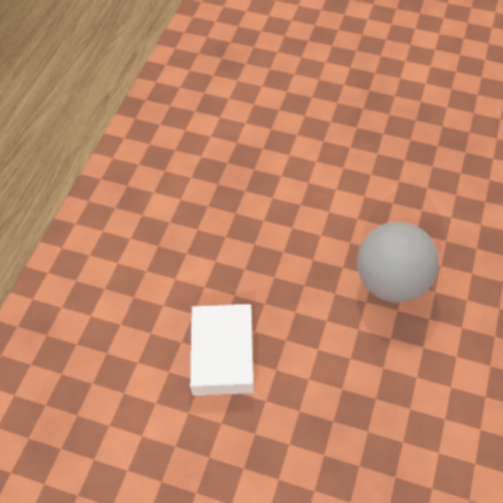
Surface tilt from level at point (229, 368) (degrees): 0
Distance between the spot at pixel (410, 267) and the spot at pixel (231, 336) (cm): 15.1
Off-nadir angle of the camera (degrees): 32
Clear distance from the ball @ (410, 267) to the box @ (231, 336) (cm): 9.3
